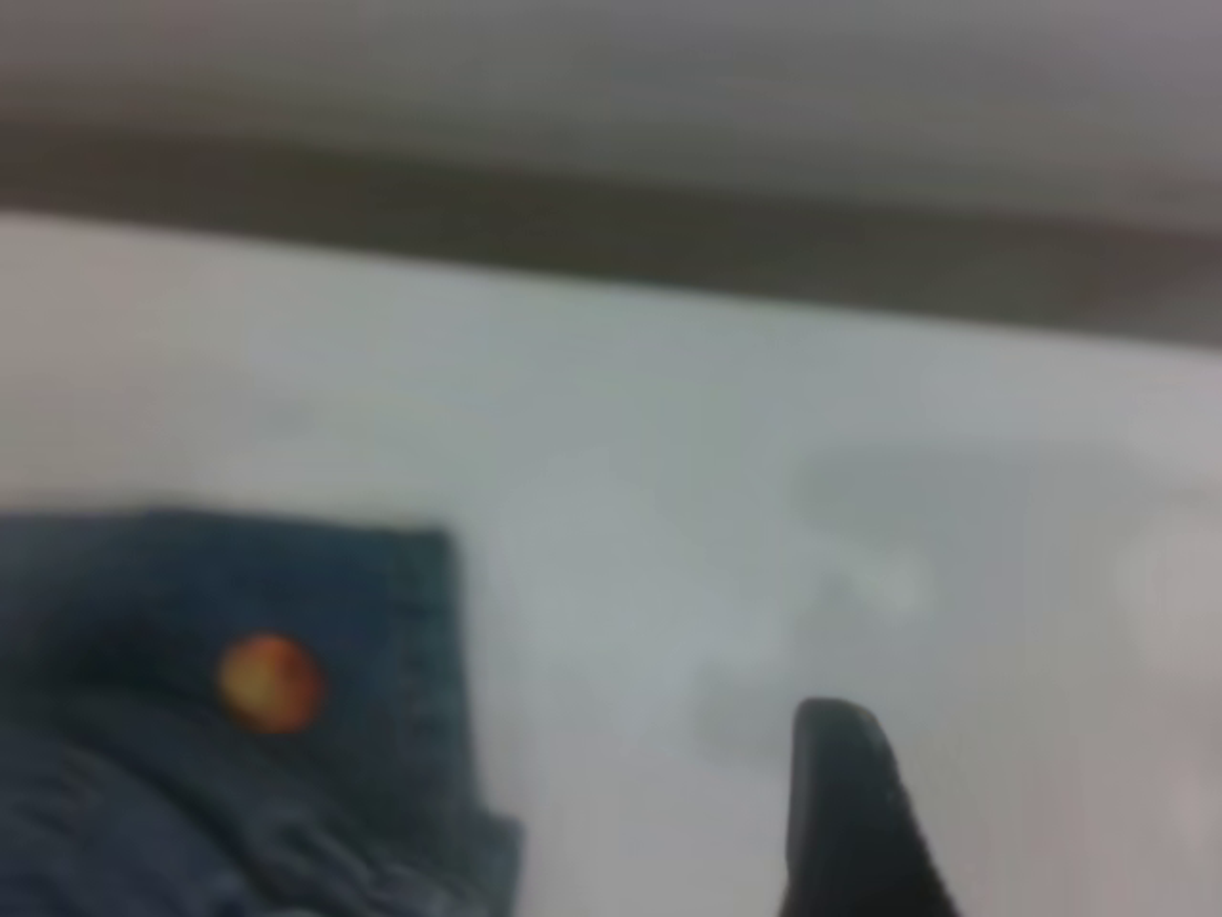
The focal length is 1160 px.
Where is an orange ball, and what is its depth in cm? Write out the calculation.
Position in the image: (273, 686)
Endpoints: (220, 682), (323, 682)
Span in the image = 323 - 220 = 103 px
Physical span ≈ 3.2 cm
Distance from the camera = focal length × physical span / span in the image = 1160 × 3.2 / 103 = 36.0 cm
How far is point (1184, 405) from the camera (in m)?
0.372
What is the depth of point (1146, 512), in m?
0.369
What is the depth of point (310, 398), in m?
0.386
